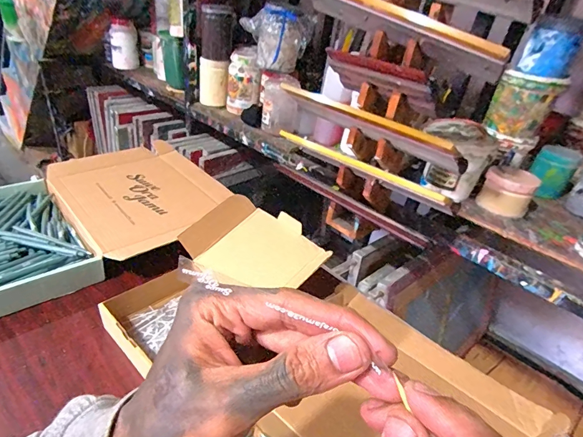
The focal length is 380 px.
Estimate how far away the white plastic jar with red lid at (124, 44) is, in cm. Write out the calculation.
Edge pixels: (121, 18), (126, 71)
True span ≈ 20.7 cm
Span in pixels = √((126 - 121)² + (71 - 18)²) = 53 px
Distance = focal length · true span / span in pixels = 380 · 20.7 / 53 = 148.4 cm
